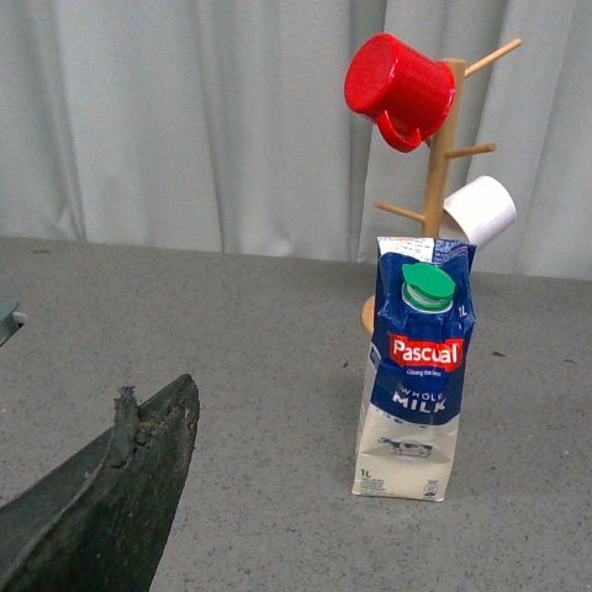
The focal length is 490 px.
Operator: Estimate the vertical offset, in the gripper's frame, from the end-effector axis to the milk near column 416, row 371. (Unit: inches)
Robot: Down by 4.7 in
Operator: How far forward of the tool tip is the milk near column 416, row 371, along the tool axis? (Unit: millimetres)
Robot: 160 mm
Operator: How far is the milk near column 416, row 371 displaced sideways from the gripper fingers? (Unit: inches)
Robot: Right by 1.1 in
